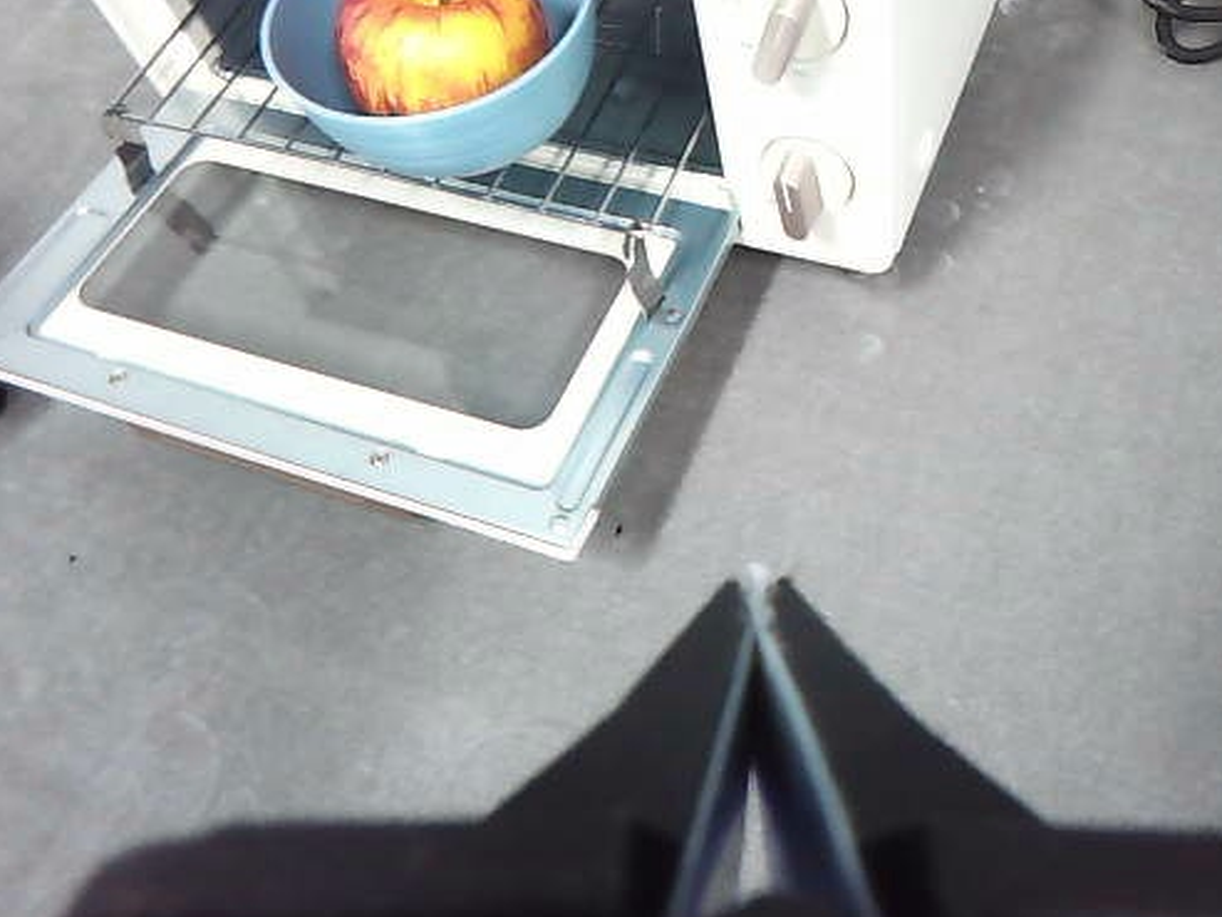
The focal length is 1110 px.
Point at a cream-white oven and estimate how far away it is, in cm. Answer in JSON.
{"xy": [286, 306], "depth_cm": 50.7}
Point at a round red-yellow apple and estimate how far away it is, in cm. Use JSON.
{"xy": [439, 23], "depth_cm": 37.5}
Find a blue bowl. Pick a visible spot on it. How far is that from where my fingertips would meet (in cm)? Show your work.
Where the fingertips would meet: pixel (759, 606), depth ≈ 13.4 cm
Blue bowl: pixel (479, 135), depth ≈ 37.9 cm
Ahead = object depth - fingertip depth = 37.9 - 13.4 = 24.5 cm
Right of the fingertips ≈ -9.5 cm
Down from the fingertips ≈ -11.3 cm
Straight-line distance = √(ahead² + right² + down²) = √(24.5² + (-9.5)² + (-11.3)²) = 28.6 cm
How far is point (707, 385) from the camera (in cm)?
46.4
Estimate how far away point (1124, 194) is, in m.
0.498
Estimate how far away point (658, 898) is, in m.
0.067
